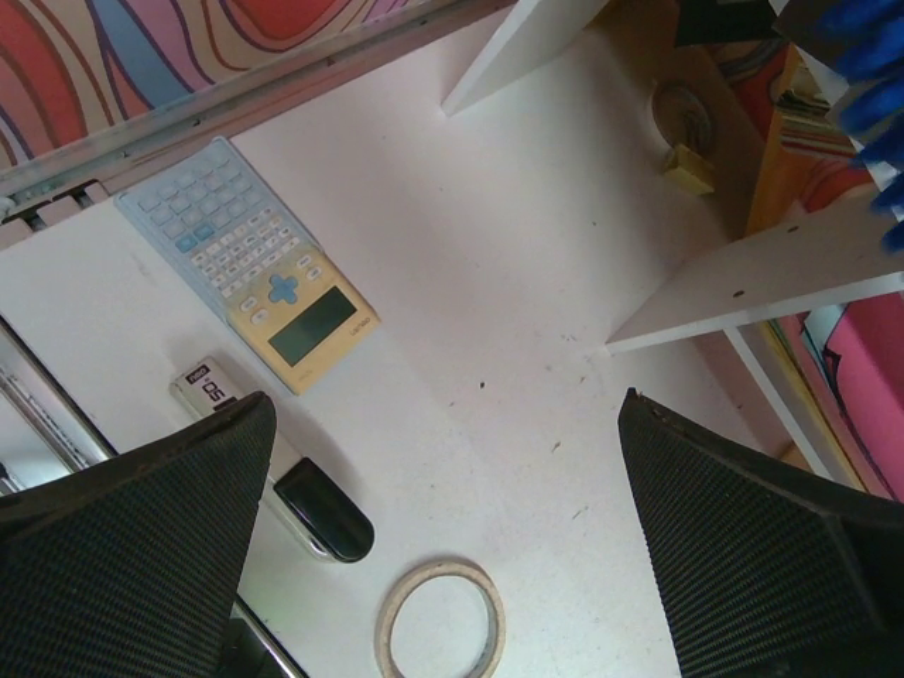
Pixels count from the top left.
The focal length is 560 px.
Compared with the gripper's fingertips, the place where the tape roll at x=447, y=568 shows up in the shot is lower.
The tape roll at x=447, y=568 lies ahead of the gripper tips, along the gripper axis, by 41 mm.
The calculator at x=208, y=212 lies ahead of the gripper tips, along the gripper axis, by 202 mm.
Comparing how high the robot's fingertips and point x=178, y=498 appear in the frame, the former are higher.
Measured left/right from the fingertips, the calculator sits 151 mm left.
